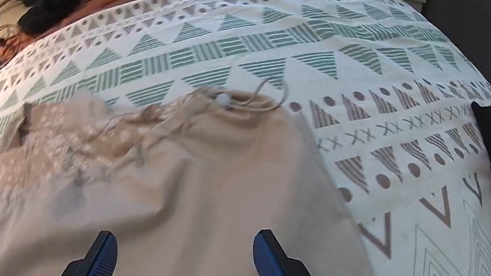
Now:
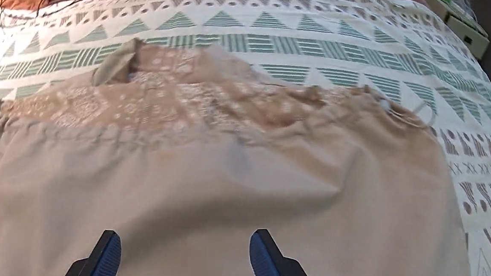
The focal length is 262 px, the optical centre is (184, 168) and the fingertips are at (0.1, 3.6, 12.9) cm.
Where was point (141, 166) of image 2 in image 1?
[18, 218]
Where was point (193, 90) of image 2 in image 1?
[57, 142]
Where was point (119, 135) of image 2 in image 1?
[10, 194]
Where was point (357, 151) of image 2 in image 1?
[185, 163]
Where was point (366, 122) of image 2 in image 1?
[200, 126]
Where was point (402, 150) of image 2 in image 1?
[252, 142]
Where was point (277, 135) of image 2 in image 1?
[117, 166]
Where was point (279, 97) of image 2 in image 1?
[118, 128]
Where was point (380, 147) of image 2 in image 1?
[224, 147]
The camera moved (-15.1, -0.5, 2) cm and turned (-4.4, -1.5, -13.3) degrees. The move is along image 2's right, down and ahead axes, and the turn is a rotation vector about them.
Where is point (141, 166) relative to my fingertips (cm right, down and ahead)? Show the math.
In image 1: (18, 218)
Lens distortion: too large to triangulate
Depth ~ 25.4 cm
Right of the camera = (x - centre x) * depth / focal length = (141 - 184) * 25.4 / 262 = -4.2 cm
Down from the camera = (y - centre y) * depth / focal length = (166 - 168) * 25.4 / 262 = -0.2 cm
Offset = (right, down, depth) - fingertips = (-4.2, -0.2, 25.4) - (0.1, 3.6, 12.9) = (-4.3, -3.8, 12.5) cm
Between the fingers? no
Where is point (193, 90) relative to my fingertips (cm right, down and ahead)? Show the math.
In image 1: (57, 142)
Lens distortion: too large to triangulate
Depth ~ 28.6 cm
Right of the camera ~ 1.1 cm
Down from the camera ~ -8.8 cm
Offset = (right, down, depth) - fingertips = (1.1, -8.8, 28.6) - (0.1, 3.6, 12.9) = (1.0, -12.4, 15.7) cm
Between the fingers? no
